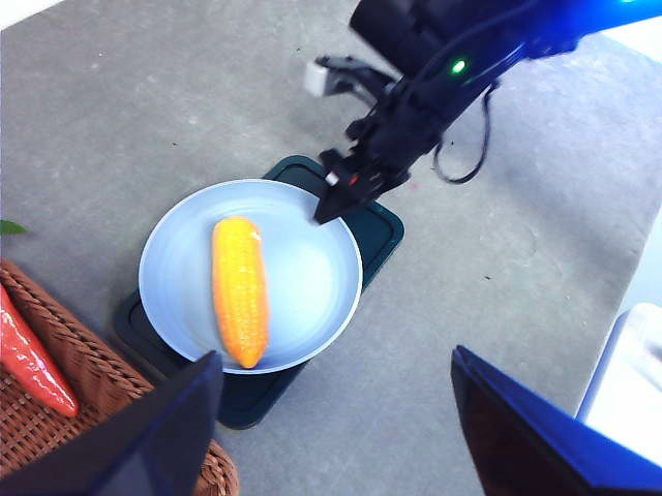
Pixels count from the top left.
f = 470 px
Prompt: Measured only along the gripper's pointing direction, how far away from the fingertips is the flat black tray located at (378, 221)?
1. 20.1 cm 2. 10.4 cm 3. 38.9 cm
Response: 3

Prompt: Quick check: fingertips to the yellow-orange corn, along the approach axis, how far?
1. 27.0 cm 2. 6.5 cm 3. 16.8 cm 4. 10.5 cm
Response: 1

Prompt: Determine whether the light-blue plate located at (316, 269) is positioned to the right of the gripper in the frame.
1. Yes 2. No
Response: 2

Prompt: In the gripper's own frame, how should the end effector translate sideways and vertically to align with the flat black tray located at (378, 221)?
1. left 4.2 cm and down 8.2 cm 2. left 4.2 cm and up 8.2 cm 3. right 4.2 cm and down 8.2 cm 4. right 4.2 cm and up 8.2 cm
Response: 3

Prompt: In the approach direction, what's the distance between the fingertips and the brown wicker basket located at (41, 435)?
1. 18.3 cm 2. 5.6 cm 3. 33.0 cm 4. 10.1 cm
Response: 1

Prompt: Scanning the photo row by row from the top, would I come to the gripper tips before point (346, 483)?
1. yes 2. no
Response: 1

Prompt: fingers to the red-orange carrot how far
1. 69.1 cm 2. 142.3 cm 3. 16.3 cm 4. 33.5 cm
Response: 4

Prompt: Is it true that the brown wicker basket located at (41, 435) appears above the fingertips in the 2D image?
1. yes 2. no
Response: 2

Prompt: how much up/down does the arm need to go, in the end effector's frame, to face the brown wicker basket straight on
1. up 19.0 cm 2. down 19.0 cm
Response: 2

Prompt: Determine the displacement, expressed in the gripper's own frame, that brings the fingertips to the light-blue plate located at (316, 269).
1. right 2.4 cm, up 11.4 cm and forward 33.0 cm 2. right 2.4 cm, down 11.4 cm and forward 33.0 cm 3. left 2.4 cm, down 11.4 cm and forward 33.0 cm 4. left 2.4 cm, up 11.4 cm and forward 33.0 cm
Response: 3

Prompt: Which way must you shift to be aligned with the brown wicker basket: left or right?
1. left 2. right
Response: 1

